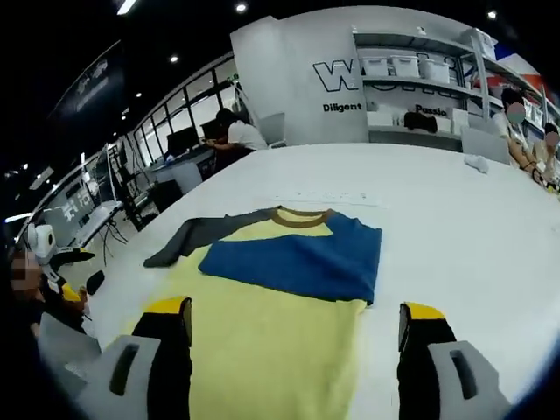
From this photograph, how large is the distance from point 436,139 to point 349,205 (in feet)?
7.696

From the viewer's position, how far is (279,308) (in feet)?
0.718

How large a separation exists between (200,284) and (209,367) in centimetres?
14.6

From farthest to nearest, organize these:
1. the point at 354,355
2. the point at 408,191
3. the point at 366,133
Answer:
1. the point at 366,133
2. the point at 408,191
3. the point at 354,355

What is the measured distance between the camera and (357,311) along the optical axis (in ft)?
0.608

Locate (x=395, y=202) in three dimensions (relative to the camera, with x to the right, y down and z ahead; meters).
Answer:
(0.235, -0.038, 0.364)

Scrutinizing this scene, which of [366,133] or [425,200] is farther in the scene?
[366,133]

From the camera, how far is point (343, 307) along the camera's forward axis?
0.654ft

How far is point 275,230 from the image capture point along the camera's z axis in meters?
0.362

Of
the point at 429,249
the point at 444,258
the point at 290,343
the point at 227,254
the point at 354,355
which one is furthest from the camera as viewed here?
the point at 227,254

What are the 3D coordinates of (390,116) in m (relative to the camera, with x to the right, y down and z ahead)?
(1.022, -1.051, 1.470)

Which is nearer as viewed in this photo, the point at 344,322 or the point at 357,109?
the point at 344,322

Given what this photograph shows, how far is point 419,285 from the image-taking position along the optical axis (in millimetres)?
195

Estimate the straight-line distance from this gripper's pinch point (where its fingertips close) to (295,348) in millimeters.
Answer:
99

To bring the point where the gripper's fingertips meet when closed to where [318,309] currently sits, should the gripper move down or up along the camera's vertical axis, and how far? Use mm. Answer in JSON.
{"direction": "down", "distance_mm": 55}

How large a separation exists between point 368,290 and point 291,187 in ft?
1.250

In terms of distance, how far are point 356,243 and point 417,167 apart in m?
0.453

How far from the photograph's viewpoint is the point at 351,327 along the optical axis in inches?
6.78

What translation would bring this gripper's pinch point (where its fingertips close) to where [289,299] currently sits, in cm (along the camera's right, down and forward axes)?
(-1.3, 5.0, 10.1)

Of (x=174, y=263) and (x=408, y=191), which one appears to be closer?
(x=174, y=263)

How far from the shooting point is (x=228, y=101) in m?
2.962

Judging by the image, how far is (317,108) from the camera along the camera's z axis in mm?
2199

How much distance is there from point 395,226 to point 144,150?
6.996 meters

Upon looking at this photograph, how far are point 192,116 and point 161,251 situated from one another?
4355 millimetres

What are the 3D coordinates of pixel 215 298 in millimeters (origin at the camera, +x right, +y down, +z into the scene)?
(-114, 120, 246)

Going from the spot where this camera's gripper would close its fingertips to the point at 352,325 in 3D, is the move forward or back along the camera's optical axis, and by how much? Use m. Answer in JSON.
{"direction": "forward", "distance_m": 0.047}

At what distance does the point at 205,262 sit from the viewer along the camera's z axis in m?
0.309
